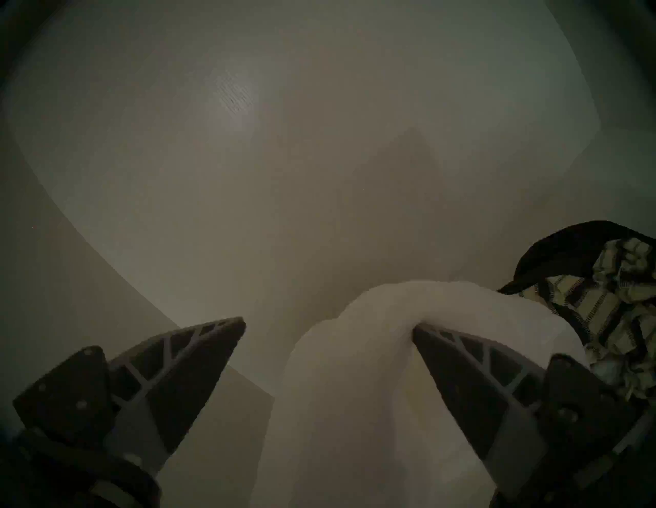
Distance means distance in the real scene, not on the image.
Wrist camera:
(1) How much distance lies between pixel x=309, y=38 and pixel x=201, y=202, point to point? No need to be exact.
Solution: about 27 centimetres
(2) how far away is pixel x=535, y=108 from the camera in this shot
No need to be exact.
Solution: about 38 centimetres
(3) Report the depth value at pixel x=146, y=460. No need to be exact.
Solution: about 5 centimetres
